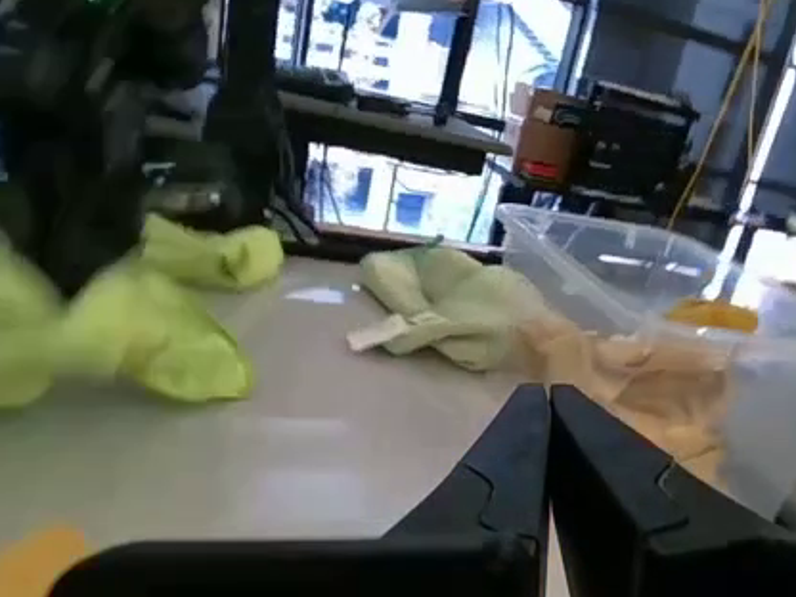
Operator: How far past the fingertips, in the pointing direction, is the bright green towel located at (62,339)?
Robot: 0.197 meters.
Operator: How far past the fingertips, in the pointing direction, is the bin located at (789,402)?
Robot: 0.236 meters.
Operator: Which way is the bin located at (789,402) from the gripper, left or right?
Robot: Right.
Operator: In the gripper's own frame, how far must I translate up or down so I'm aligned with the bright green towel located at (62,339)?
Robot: 0.073 meters down.
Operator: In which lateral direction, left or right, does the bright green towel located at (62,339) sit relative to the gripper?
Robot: Left.
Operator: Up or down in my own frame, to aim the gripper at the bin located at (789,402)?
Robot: Down.
